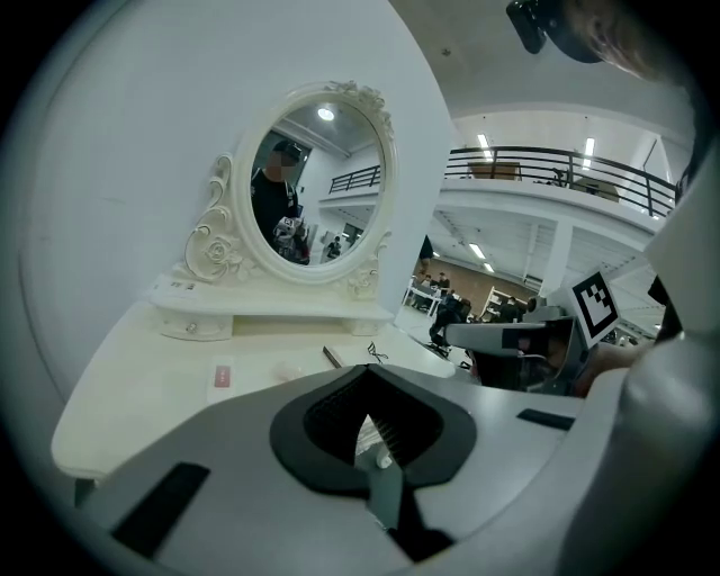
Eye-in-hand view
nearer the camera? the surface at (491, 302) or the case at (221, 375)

The case at (221, 375) is in front.

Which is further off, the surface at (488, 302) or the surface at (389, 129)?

My answer is the surface at (488, 302).

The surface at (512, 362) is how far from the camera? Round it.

Around 13 centimeters.

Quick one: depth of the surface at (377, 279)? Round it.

Estimated at 73 centimeters.

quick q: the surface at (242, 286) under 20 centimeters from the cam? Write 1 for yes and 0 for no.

0

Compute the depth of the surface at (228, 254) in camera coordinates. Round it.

Estimated at 38 centimeters.

